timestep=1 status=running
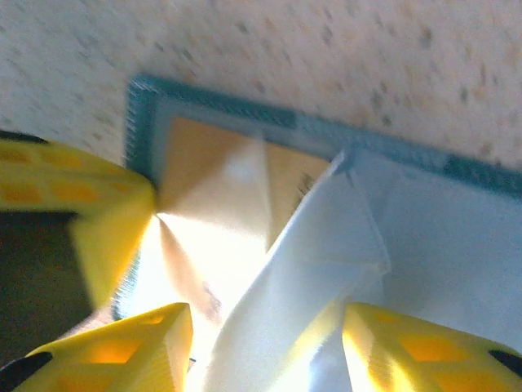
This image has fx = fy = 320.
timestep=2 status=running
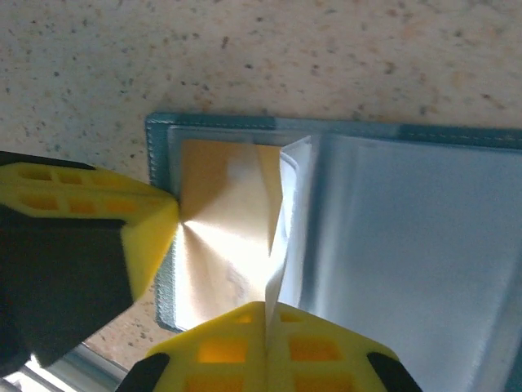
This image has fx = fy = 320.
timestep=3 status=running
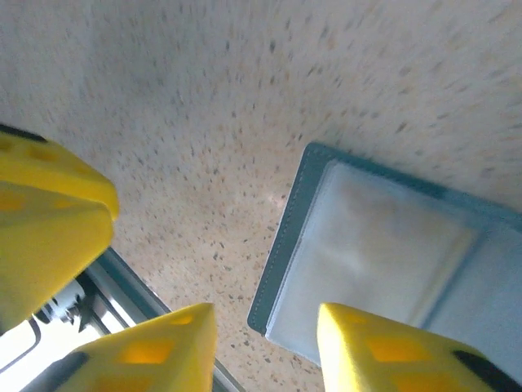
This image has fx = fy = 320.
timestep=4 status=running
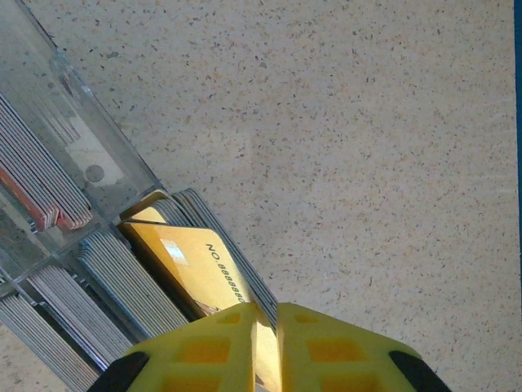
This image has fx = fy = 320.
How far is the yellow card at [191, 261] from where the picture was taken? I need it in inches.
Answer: 4.0 inches
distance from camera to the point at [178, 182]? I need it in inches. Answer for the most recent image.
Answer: 8.4 inches
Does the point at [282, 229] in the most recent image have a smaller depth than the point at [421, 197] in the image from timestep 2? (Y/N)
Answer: N
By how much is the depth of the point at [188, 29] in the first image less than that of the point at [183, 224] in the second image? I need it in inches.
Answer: 1.8 inches
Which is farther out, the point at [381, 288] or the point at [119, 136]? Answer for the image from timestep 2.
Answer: the point at [119, 136]
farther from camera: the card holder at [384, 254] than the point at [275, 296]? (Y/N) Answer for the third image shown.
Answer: N
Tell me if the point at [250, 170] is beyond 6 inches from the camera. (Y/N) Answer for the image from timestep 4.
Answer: Y
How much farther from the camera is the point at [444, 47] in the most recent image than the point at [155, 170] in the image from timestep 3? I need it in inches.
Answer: 3.4 inches
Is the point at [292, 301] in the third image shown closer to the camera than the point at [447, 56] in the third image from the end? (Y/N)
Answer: N
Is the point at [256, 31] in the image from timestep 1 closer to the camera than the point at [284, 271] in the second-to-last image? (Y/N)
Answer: Y
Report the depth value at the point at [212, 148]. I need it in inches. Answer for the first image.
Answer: 4.1 inches
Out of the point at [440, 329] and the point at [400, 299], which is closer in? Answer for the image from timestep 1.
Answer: the point at [440, 329]
